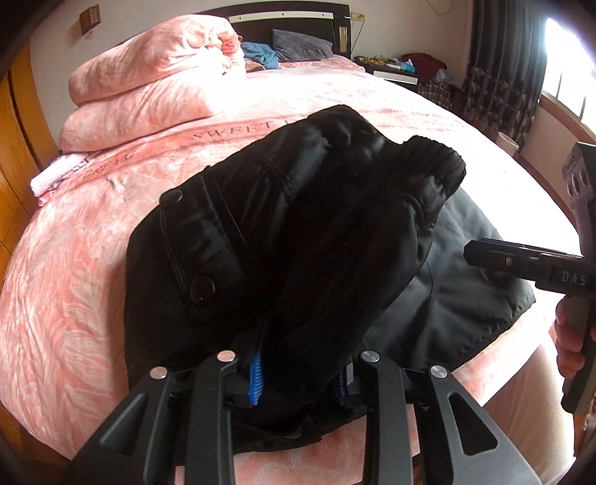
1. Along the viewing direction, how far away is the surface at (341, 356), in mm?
81mm
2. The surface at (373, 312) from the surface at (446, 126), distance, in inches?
28.0in
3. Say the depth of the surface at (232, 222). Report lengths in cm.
12.5cm
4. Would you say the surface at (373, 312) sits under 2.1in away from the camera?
no
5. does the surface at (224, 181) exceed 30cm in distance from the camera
no
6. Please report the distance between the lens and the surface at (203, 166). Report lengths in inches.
13.7in
